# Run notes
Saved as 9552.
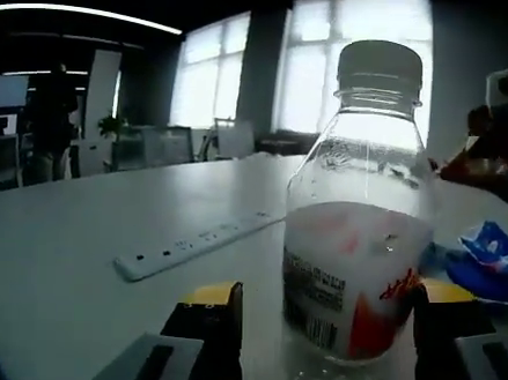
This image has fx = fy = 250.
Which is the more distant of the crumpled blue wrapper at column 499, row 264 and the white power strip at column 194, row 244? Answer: Between the crumpled blue wrapper at column 499, row 264 and the white power strip at column 194, row 244, the greater distance from the camera belongs to the white power strip.
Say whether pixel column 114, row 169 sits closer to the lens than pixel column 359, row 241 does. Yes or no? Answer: no
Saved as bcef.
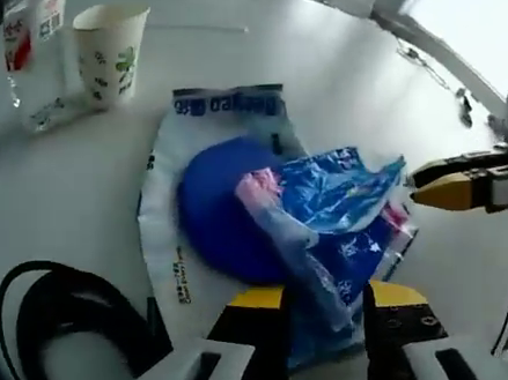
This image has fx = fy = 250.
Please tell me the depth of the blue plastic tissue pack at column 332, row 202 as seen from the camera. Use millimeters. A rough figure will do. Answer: From the lens, the blue plastic tissue pack at column 332, row 202 is about 146 mm away.
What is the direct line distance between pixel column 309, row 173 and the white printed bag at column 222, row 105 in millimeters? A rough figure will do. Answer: The distance separating pixel column 309, row 173 and the white printed bag at column 222, row 105 is roughly 93 mm.
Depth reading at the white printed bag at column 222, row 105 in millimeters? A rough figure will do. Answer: Seen from the camera, the white printed bag at column 222, row 105 lies at a depth of 196 mm.
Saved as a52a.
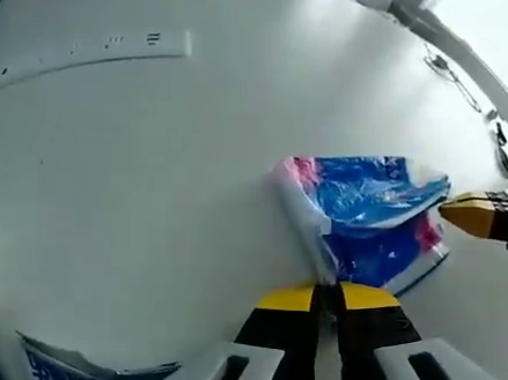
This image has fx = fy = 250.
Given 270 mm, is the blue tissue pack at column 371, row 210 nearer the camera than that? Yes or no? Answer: yes
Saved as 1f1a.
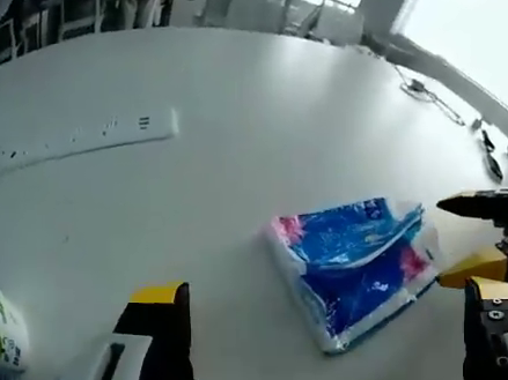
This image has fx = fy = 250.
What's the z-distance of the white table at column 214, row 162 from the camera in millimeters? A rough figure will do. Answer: The white table at column 214, row 162 appears at a camera distance of 236 mm.
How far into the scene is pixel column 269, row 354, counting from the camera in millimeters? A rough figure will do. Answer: Relative to the camera, pixel column 269, row 354 sits at a depth of 126 mm.
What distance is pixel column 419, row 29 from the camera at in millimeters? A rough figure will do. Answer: From where the picture was taken, pixel column 419, row 29 is about 1507 mm away.
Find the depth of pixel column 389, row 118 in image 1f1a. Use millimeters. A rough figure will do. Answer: The distance between the camera and pixel column 389, row 118 in image 1f1a comes out to 406 mm.
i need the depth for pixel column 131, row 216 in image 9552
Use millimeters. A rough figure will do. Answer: The depth at pixel column 131, row 216 in image 9552 is 375 mm.
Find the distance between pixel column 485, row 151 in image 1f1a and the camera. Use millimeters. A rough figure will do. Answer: The picture puts pixel column 485, row 151 in image 1f1a at a depth of 458 mm.
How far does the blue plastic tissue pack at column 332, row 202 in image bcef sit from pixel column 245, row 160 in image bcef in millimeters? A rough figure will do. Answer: Pixel column 245, row 160 in image bcef and the blue plastic tissue pack at column 332, row 202 in image bcef are 66 mm apart.
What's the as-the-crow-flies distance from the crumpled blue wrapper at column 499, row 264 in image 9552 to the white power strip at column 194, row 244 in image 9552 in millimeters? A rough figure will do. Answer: Straight-line distance, the crumpled blue wrapper at column 499, row 264 in image 9552 to the white power strip at column 194, row 244 in image 9552: 357 mm.
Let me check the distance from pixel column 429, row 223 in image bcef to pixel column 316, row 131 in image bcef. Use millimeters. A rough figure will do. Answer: Between pixel column 429, row 223 in image bcef and pixel column 316, row 131 in image bcef, the distance is 151 mm.
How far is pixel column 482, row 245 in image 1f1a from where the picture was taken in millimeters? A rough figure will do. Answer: Pixel column 482, row 245 in image 1f1a has a depth from the camera of 207 mm.
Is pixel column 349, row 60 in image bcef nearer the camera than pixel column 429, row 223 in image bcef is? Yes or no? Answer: no
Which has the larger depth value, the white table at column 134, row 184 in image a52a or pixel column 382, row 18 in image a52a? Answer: Between pixel column 382, row 18 in image a52a and the white table at column 134, row 184 in image a52a, the one that lies farther from the camera is pixel column 382, row 18 in image a52a.
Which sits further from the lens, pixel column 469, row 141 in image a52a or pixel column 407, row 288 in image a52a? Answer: Between pixel column 407, row 288 in image a52a and pixel column 469, row 141 in image a52a, the greater distance from the camera belongs to pixel column 469, row 141 in image a52a.
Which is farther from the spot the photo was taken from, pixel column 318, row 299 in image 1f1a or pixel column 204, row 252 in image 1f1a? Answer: Between pixel column 318, row 299 in image 1f1a and pixel column 204, row 252 in image 1f1a, the object deeper in the scene is pixel column 204, row 252 in image 1f1a.
